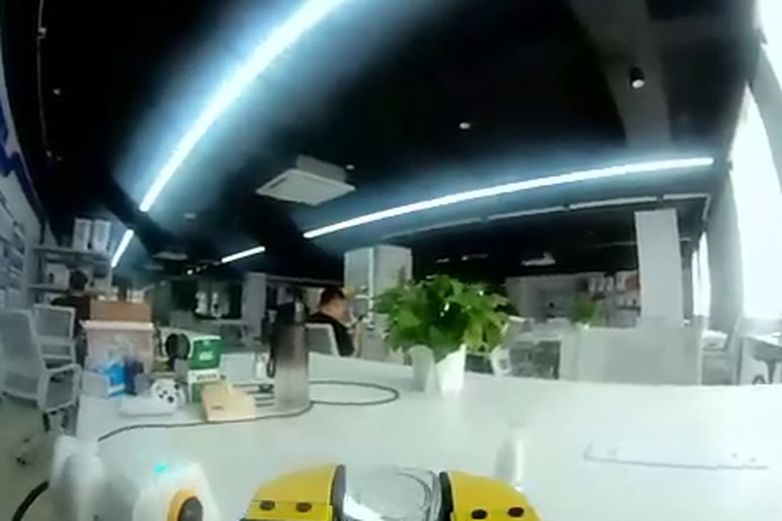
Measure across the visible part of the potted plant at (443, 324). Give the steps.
True size: about 25.5 cm
Edges: (408, 350), (488, 293)
Size in pixels = sqrt((488 - 408)^2 + (350 - 293)^2) = 98 px
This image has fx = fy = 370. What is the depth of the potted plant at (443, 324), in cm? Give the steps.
Distance from the camera = focal length * true size / size in pixels = 370 * 25.5 / 98 = 96.3 cm
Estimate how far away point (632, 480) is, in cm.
34.9
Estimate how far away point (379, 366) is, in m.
1.488
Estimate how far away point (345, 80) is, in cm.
241.6
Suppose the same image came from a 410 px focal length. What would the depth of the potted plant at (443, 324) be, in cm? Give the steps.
Distance from the camera = focal length * true size / size in pixels = 410 * 25.5 / 98 = 106.7 cm
